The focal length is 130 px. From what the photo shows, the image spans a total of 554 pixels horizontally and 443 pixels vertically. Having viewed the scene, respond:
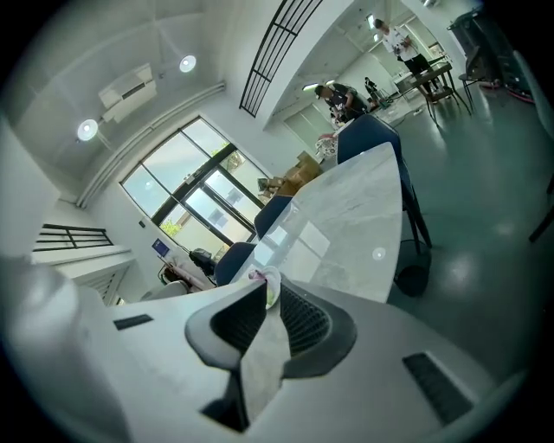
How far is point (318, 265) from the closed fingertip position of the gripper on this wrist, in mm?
226

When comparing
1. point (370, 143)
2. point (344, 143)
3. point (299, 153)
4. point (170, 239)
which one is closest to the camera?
point (370, 143)

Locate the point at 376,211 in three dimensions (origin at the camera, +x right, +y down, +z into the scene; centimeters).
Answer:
(22.9, -1.4, 25.5)

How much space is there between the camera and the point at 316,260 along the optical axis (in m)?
0.316

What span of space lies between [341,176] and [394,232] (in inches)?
15.64

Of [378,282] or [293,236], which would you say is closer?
[378,282]

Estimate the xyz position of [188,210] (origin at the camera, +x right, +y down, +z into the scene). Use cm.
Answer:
(-254.6, -20.6, 338.0)

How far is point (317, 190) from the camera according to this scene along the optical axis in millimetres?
637

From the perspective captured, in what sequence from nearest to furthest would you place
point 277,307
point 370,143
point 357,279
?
point 357,279 < point 277,307 < point 370,143

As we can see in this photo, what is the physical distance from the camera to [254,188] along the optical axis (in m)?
4.187

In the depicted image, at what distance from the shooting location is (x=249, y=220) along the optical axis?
4.020 metres

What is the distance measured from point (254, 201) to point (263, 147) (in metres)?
1.909

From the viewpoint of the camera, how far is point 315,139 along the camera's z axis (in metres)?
5.136

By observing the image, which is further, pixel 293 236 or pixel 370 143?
pixel 370 143

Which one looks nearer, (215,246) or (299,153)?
(215,246)

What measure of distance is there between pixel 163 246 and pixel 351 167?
4.044 meters

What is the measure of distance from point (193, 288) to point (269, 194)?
10.249 feet

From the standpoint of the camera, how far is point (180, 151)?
11.011 feet

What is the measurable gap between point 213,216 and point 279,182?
218.0cm

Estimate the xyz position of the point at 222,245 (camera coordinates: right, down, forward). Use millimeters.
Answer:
(-1611, 819, 3689)

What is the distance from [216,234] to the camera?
3.643m

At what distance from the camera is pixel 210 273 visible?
9.194ft

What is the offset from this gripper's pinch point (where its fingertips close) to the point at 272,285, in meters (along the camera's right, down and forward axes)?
(-0.004, 0.140, 0.244)

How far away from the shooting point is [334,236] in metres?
0.321

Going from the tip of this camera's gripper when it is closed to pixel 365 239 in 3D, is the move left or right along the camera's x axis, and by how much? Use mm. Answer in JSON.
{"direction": "right", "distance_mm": 191}

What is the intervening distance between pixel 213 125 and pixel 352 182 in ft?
16.845

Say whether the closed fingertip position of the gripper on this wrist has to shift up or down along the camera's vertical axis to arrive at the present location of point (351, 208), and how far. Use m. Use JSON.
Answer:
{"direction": "up", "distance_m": 0.081}
